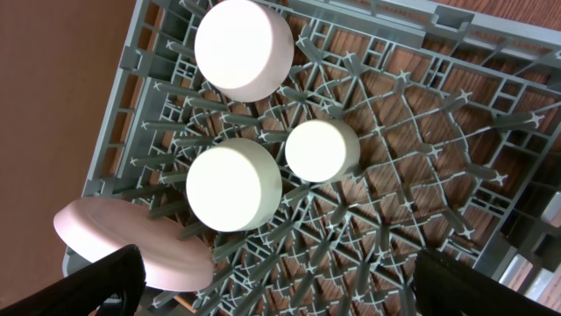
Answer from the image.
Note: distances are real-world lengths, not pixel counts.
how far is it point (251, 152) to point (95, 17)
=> Approx. 29.9 cm
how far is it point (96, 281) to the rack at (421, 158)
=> Approx. 33.5 cm
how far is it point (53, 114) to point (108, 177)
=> Approx. 11.4 cm
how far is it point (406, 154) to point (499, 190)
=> Approx. 10.0 cm
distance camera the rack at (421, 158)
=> Approx. 32.9 cm
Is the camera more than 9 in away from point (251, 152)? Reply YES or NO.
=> YES
